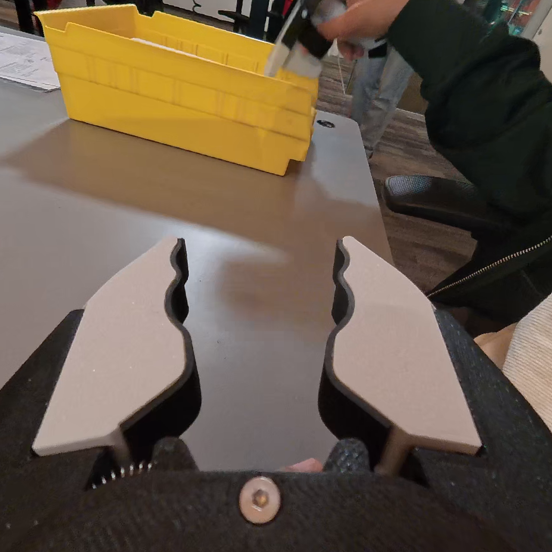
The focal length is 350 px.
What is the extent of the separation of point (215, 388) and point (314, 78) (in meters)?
0.397

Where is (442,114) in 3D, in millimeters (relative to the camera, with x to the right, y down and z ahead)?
(192, -188, 403)

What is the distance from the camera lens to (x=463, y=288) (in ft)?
1.258

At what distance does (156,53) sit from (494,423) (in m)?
0.389

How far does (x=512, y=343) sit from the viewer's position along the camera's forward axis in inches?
11.02

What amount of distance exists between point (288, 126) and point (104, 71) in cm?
19.9

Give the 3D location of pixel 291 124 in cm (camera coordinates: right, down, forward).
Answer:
(1.5, -16.0, 36.0)

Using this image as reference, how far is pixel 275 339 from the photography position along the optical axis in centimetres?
22.8

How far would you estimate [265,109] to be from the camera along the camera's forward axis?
35.2 cm

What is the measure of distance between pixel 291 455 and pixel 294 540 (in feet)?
0.461

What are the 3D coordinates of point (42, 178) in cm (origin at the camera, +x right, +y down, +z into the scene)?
(-20.7, -8.7, 29.7)

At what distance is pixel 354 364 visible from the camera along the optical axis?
0.077 meters

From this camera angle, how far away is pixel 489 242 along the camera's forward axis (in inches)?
16.82

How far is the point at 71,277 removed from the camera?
225mm

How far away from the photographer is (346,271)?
105mm

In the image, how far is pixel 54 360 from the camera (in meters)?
0.076

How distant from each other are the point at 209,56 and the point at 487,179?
1.352 ft
